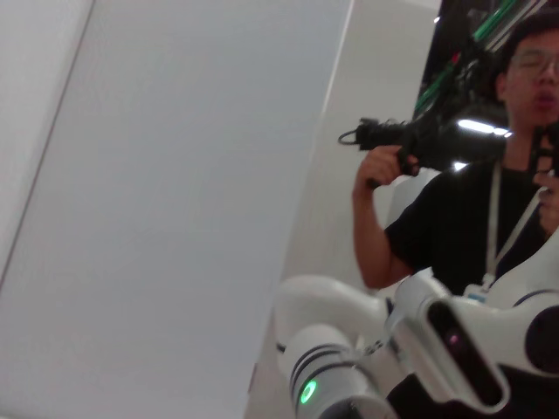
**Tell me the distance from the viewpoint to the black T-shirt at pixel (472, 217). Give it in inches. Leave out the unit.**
37.7

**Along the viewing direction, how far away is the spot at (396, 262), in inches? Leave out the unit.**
41.9

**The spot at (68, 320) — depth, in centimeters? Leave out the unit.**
81.6

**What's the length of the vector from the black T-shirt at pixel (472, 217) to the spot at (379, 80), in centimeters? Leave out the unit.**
98.1

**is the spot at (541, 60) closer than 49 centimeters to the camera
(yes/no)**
no

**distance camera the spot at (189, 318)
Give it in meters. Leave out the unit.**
0.816

